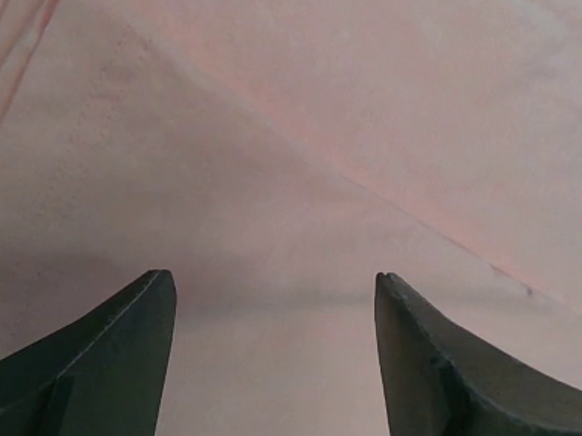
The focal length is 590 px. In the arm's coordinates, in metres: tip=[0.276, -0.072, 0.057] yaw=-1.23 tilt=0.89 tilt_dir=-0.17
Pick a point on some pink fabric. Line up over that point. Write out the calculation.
Pink fabric: at (323, 53)
Where the gripper would land: (197, 248)
Error right in the picture ≈ 0.047 m
Error up in the picture ≈ 0.065 m
Picture right, in the arm's axes = (cos(yaw), sin(yaw)) = (cos(-1.23), sin(-1.23)) = (0.334, -0.942)
Picture up, in the arm's axes = (-sin(yaw), cos(yaw)) = (0.942, 0.334)
Move = error right × picture right + error up × picture up = 0.047 × (0.334, -0.942) + 0.065 × (0.942, 0.334) = (0.077, -0.023) m
New position = tip + move = (0.276, -0.072) + (0.077, -0.023) = (0.353, -0.095) m
Distance to move = √(0.077² + (-0.023)²) = 0.080 m
Lined up before the move (within 0.02 m)? 0.080 ≥ 0.02, so no
